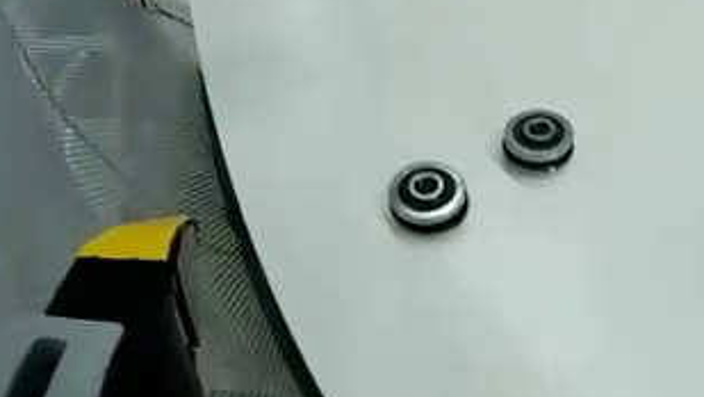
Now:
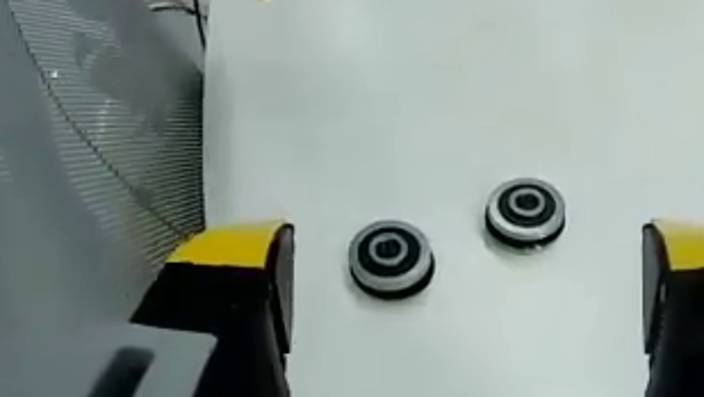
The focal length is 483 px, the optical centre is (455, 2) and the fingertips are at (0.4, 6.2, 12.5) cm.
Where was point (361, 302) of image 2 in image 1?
[402, 238]
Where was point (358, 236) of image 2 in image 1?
[397, 176]
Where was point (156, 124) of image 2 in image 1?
[166, 115]
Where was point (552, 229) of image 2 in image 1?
[564, 150]
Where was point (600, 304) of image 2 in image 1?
[618, 212]
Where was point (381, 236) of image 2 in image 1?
[418, 175]
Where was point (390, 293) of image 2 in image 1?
[430, 226]
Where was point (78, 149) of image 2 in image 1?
[81, 148]
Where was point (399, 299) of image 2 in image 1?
[439, 231]
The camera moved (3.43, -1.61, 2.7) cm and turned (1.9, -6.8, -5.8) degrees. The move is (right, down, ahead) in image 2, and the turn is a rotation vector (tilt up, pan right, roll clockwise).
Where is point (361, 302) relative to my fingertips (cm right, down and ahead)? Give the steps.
In image 1: (402, 238)
Lens distortion: too large to triangulate
Estimated depth ≈ 20.5 cm
Right of the camera ≈ -4.7 cm
Down from the camera ≈ 15.0 cm
From the fingertips = (right, down, depth) − fingertips = (-4.7, 15.0, 20.5) − (0.4, 6.2, 12.5) = (-5.1, 8.8, 8.0) cm
Between the fingers? no
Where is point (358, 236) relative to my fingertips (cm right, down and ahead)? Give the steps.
In image 1: (397, 176)
Lens distortion: large, but it mostly cancels out here
Without the rotation = (397, 176) rotated by (-1.9, 6.8, 5.8) degrees = (436, 189)
Parallax in x = 436 − 358 = 78 px
Pixels from centre = 436 − 455 = -19 px
Depth = (focal length × move right − pixels from centre × move ahead) / parallax = (483 × 3.43 − (-19) × 2.7) / 78 = (1656.69 − (-51.3)) / 78 = 1707.99 / 78 = 21.9 cm
Right of the camera ≈ -4.8 cm
Down from the camera ≈ 11.7 cm
From the fingertips = (right, down, depth) − fingertips = (-4.8, 11.7, 21.9) − (0.4, 6.2, 12.5) = (-5.2, 5.5, 9.4) cm
Between the fingers? no
